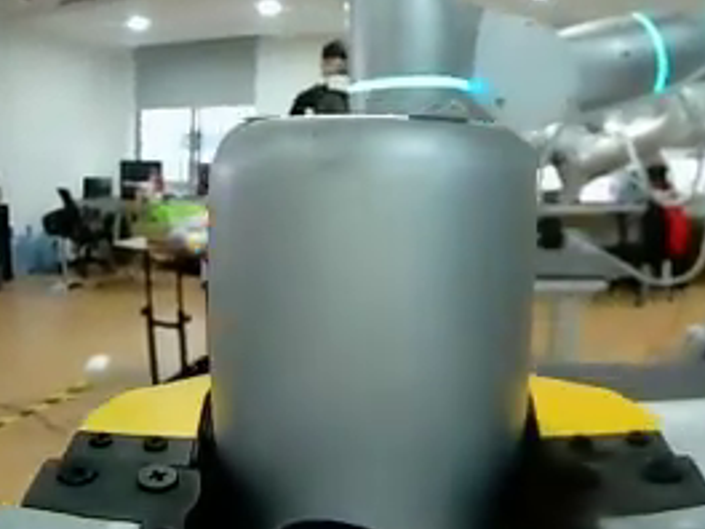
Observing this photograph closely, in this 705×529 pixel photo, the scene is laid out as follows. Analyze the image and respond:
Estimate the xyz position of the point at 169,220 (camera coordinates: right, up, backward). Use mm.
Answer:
(-744, 158, -2226)

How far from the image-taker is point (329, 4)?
14.544ft

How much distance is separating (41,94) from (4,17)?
0.84 m

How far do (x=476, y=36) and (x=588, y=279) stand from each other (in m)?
1.18

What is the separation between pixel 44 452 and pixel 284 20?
4196 mm

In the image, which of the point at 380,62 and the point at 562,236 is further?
the point at 562,236

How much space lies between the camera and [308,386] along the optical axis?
0.242 ft

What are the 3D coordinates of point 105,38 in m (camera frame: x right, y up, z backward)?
(-2.495, 2.117, -4.910)

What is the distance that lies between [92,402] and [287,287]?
259.3 centimetres

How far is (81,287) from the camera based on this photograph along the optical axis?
4.53 metres

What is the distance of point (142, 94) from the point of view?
210.92 inches

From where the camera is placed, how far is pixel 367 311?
0.07m

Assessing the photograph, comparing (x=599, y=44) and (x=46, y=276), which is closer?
(x=599, y=44)

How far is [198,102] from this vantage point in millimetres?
5241

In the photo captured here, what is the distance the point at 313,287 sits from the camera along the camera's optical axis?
0.07 meters

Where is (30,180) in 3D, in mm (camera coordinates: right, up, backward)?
(-2999, 634, -4633)

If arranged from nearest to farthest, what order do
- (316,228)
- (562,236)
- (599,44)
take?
1. (316,228)
2. (599,44)
3. (562,236)

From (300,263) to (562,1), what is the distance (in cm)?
494.1

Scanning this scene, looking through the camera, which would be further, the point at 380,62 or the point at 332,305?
the point at 380,62

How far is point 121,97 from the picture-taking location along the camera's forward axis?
18.035 feet

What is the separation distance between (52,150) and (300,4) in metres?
2.76

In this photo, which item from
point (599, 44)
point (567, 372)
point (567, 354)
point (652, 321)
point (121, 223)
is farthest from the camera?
point (121, 223)

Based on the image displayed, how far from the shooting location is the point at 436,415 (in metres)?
0.07
